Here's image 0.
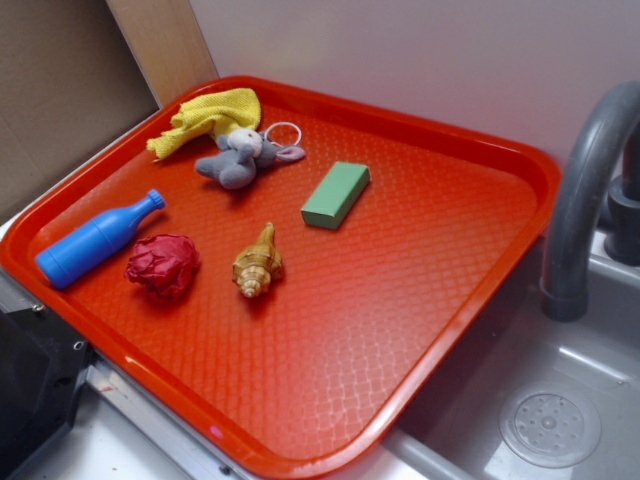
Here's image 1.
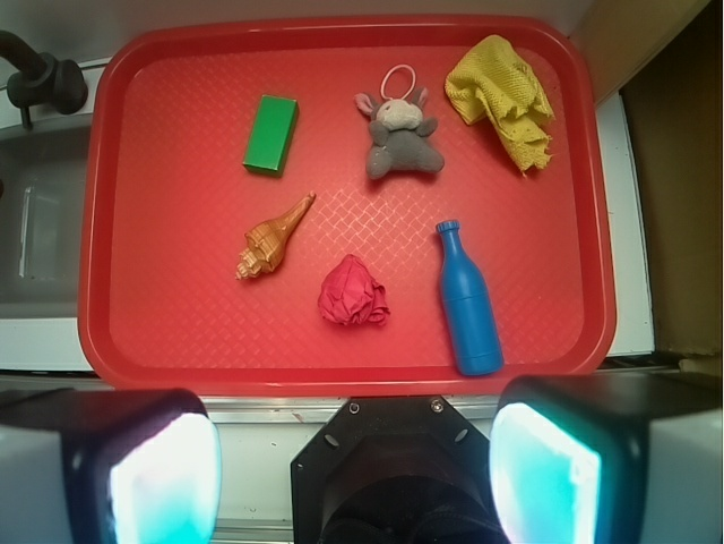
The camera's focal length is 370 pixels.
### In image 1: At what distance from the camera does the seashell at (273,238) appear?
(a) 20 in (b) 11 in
b

